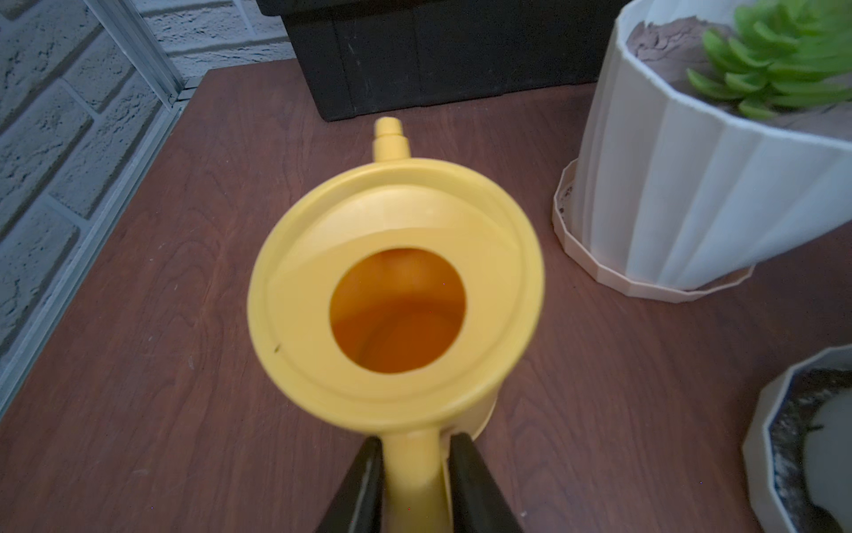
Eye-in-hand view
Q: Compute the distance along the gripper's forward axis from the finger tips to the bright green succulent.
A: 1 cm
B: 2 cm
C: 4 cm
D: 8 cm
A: D
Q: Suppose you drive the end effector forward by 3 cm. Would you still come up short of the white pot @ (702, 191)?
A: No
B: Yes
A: B
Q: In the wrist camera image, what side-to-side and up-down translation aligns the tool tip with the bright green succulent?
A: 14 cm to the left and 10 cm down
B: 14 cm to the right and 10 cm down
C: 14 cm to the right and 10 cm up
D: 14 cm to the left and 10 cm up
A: C
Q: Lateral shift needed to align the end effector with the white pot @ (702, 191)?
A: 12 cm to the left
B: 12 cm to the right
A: B
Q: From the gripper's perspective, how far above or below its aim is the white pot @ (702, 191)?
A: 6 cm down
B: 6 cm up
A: B
